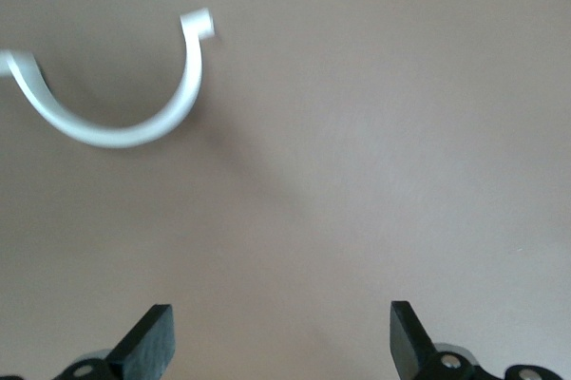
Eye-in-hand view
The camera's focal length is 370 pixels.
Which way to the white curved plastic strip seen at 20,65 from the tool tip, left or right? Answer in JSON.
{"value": "left"}
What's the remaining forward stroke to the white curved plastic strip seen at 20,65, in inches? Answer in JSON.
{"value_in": 6.9}
